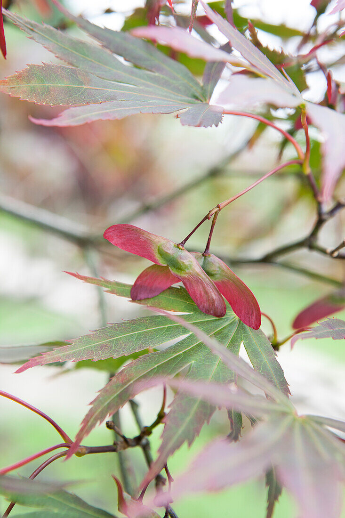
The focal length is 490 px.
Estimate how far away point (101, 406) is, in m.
0.094
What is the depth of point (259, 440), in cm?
7.7
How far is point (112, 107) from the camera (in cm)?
10.6
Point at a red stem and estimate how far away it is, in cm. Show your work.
Location: (255, 185)
Opposite edges: (209, 213), (300, 160)
Span in pixels = sqrt((300 - 209)**2 + (213 - 160)**2) = 105 px
Physical span ~ 2.3 cm
Distance = focal length * physical span / span in pixels = 490 * 2.3 / 105 = 10.7 cm
